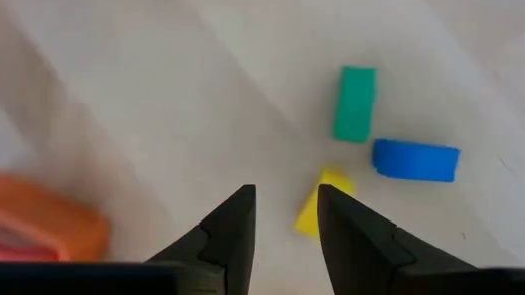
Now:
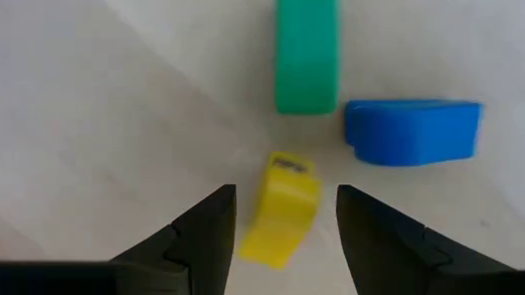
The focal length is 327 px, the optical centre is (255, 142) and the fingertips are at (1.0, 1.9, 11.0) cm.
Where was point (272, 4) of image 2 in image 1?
[338, 76]
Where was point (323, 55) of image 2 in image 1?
[364, 109]
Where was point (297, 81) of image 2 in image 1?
[348, 120]
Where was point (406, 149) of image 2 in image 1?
[408, 168]
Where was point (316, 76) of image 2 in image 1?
[359, 120]
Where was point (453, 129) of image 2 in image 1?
[439, 162]
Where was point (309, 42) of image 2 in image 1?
[357, 101]
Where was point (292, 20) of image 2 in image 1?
[349, 88]
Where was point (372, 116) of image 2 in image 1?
[390, 146]
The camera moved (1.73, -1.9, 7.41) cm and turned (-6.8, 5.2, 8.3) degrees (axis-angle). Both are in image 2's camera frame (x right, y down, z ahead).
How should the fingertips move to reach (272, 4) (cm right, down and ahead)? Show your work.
In image 1: (338, 76)
Lens distortion: small
Corrected for the turn = (338, 76) rotated by (6.8, -5.2, -8.3) degrees = (296, 27)
Parallax in x = 296 - 272 = 24 px
Pixels from centre = 296 - 255 = 41 px
Depth = (focal length * move right - pixels from centre * move ahead) / parallax = (327 * 1.73 - 41 * 7.41) / 24 = (565.71 - 303.81) / 24 = 261.9 / 24 = 10.9 cm
Right of the camera = (x - centre x) * depth / focal length = (272 - 255) * 10.9 / 327 = 0.6 cm
Down from the camera = (y - centre y) * depth / focal length = (4 - 142) * 10.9 / 327 = -4.6 cm
Offset = (right, down, depth) - fingertips = (0.6, -4.6, 10.9) - (1.0, 1.9, 11.0) = (-0.4, -6.5, -0.1) cm
Between the fingers? no
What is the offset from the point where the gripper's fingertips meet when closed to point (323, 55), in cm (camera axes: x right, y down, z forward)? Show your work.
In image 1: (364, 109)
Lens distortion: small
Corrected for the turn = (364, 109) rotated by (6.8, -5.2, -8.3) degrees = (325, 57)
Parallax in x = 325 - 323 = 2 px, too small to triangulate
Depth by eye: about 9.4 cm
Right of the camera = (x - centre x) * depth / focal length = (323 - 255) * 9.4 / 327 = 2.0 cm
Down from the camera = (y - centre y) * depth / focal length = (55 - 142) * 9.4 / 327 = -2.5 cm
Offset = (right, down, depth) - fingertips = (2.0, -2.5, 9.4) - (1.0, 1.9, 11.0) = (1.0, -4.4, -1.6) cm
Between the fingers? no
